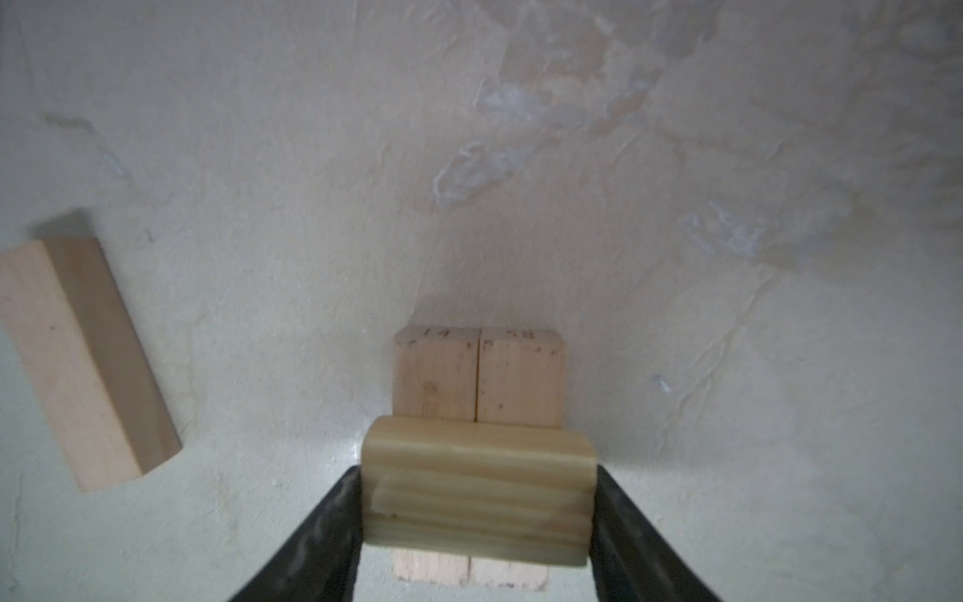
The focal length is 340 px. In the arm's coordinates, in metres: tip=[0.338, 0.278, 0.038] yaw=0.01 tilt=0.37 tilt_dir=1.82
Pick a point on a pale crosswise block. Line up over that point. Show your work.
Pale crosswise block: at (479, 495)
Spot straight below the gripper: (472, 490)
Offset right in the picture ≈ 0.003 m
Offset up in the picture ≈ 0.004 m
Picture right, in the arm's axes = (cos(yaw), sin(yaw)) = (cos(0.01), sin(0.01)) = (1.000, 0.010)
Picture up, in the arm's axes = (-sin(yaw), cos(yaw)) = (-0.010, 1.000)
Move = offset right · picture right + offset up · picture up = 0.003 · (1.000, 0.010) + 0.004 · (-0.010, 1.000) = (0.003, 0.004) m
Goal = tip + move = (0.338, 0.278) + (0.003, 0.004) = (0.341, 0.282) m
Distance to move = √(0.003² + 0.004²) = 0.005 m
Lined up to begin with (within 0.02 m)? 0.005 < 0.02, so yes
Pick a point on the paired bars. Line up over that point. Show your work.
Paired bars: at (478, 375)
Spot straight below the gripper: (472, 490)
Offset right in the picture ≈ 0.001 m
Offset up in the picture ≈ 0.029 m
Picture right, in the arm's axes = (cos(yaw), sin(yaw)) = (cos(0.01), sin(0.01)) = (1.000, 0.010)
Picture up, in the arm's axes = (-sin(yaw), cos(yaw)) = (-0.010, 1.000)
Move = offset right · picture right + offset up · picture up = 0.001 · (1.000, 0.010) + 0.029 · (-0.010, 1.000) = (0.001, 0.029) m
Goal = tip + move = (0.338, 0.278) + (0.001, 0.029) = (0.339, 0.307) m
Distance to move = √(0.001² + 0.029²) = 0.029 m
Lined up to begin with (within 0.02 m)? 0.029 ≥ 0.02, so no
